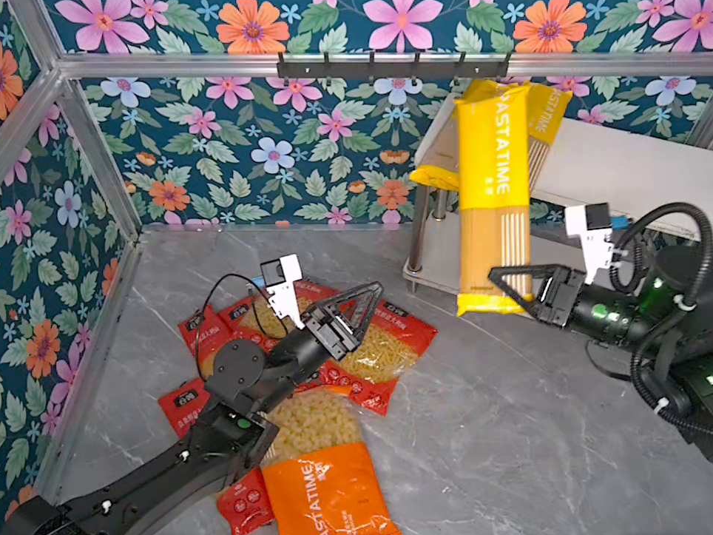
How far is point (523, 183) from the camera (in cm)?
64.2
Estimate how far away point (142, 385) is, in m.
0.987
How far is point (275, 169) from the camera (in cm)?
114.9
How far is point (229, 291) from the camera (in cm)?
112.9
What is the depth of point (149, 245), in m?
1.233
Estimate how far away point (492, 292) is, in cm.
63.1
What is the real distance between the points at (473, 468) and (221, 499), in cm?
40.7
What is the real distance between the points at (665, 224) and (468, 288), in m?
0.334
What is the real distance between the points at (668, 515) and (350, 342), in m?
0.623
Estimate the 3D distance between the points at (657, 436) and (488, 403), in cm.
28.5
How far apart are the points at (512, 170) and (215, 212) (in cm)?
79.1
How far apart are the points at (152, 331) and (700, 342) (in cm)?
92.7
